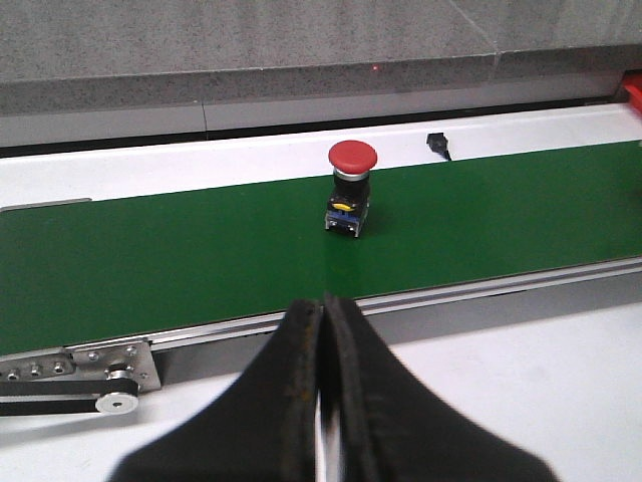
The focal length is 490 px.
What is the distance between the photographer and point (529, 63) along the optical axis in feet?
2.11

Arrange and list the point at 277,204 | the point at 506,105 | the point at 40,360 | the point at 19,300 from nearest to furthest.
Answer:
the point at 40,360, the point at 19,300, the point at 277,204, the point at 506,105

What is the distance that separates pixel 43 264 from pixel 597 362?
45.4 centimetres

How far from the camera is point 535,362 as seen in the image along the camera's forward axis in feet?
1.35

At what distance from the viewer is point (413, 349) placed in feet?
1.38

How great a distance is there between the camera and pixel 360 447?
0.07 metres

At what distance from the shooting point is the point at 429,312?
1.466 feet

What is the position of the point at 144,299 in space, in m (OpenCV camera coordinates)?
(-0.130, 0.059, 0.363)

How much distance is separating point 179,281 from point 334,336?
0.30m

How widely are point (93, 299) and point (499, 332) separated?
13.07 inches

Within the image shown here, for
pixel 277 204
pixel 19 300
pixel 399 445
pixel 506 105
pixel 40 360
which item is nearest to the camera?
pixel 399 445

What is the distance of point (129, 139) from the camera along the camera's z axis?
0.62m

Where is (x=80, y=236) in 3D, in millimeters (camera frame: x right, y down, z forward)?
(-198, 15, 408)

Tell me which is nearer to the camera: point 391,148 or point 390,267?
point 390,267

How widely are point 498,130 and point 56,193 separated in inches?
21.78

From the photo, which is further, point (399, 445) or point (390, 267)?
point (390, 267)

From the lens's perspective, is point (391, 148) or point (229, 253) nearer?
point (229, 253)

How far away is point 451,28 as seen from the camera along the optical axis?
671 millimetres

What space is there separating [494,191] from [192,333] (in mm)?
298

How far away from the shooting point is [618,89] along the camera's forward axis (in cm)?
71.8

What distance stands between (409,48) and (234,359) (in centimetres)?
43.5

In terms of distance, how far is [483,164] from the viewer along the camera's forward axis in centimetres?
49.4

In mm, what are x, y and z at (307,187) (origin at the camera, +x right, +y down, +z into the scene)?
(-14, -30, 462)
